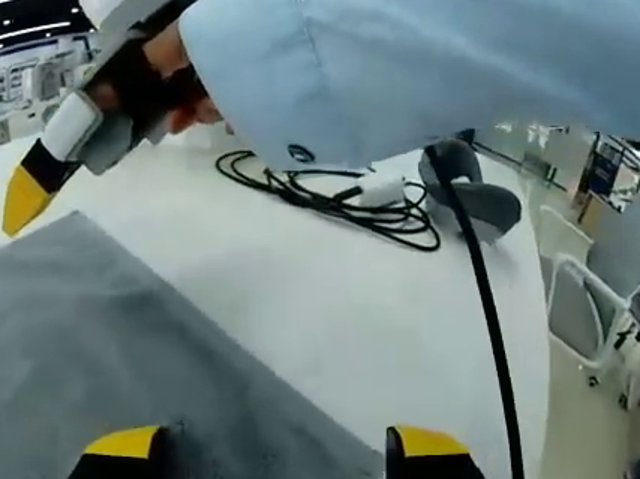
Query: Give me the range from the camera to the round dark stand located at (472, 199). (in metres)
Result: 0.329 metres
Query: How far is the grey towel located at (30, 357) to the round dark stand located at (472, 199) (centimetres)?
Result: 41.3 centimetres
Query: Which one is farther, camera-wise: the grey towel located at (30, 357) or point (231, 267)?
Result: point (231, 267)
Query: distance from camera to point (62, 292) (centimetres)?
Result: 16.4 centimetres
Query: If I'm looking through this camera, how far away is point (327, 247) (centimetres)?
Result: 28.1 centimetres
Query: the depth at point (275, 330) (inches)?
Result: 7.2 inches
